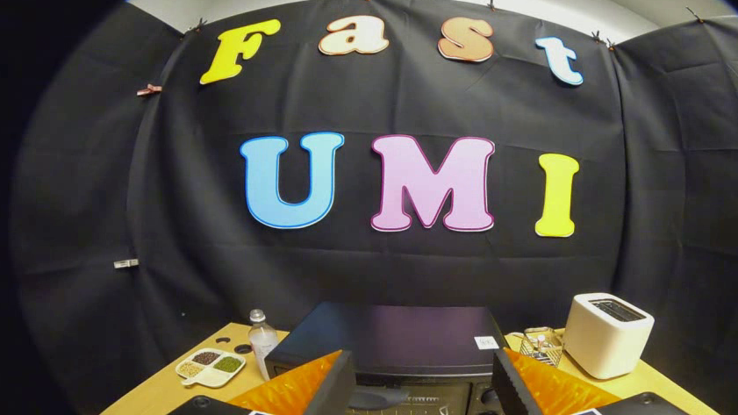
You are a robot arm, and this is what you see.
the spot at (403, 344) depth (from camera):
34.3 cm
the black metal toaster oven at (402, 371) depth (from camera):
27.5 cm
the spot at (470, 355) depth (from camera):
29.6 cm
the spot at (372, 389) depth (from camera):
26.2 cm
the spot at (214, 200) depth (from camera):
80.5 cm
